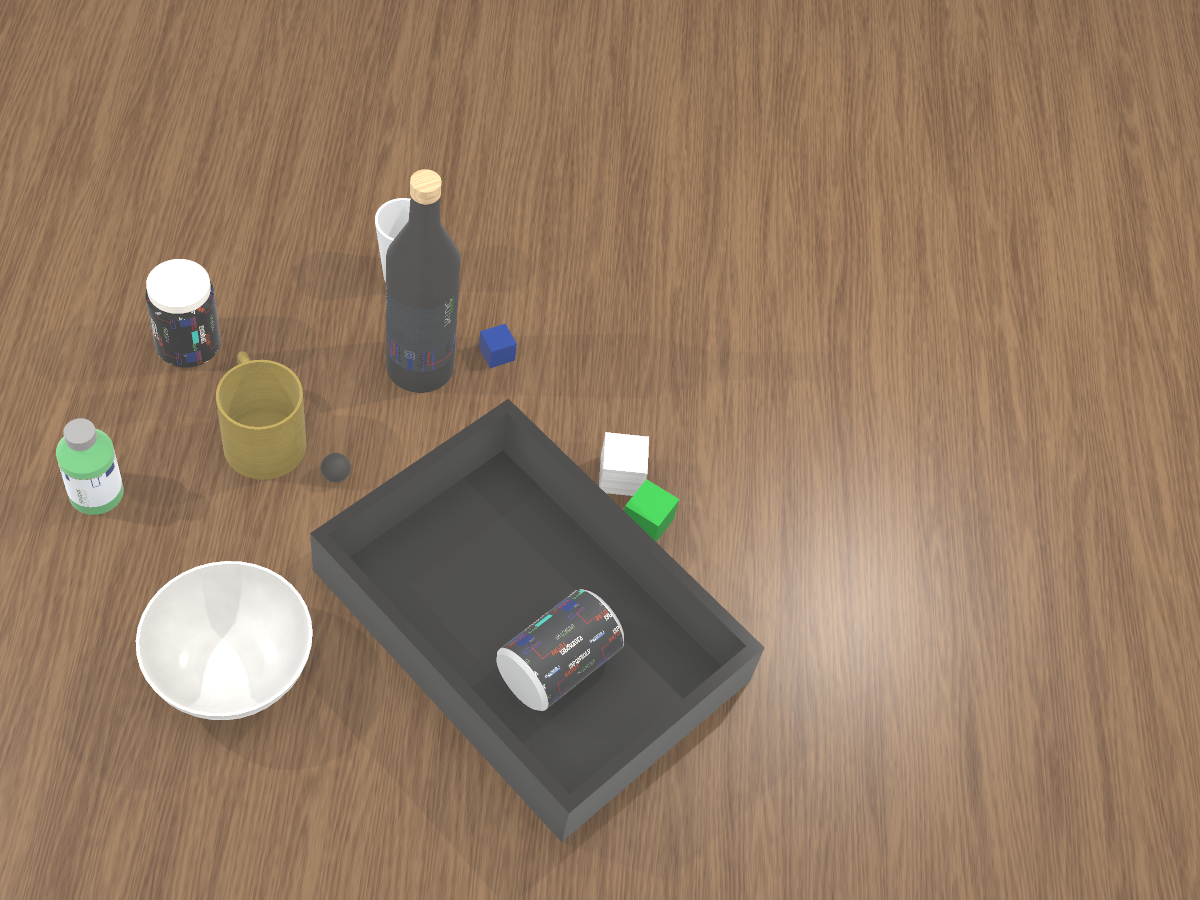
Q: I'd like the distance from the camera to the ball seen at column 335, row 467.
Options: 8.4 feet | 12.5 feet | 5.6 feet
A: 5.6 feet
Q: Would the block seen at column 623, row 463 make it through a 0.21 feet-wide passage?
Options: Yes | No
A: Yes
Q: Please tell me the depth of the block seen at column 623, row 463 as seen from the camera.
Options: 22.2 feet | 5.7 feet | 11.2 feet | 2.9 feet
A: 5.7 feet
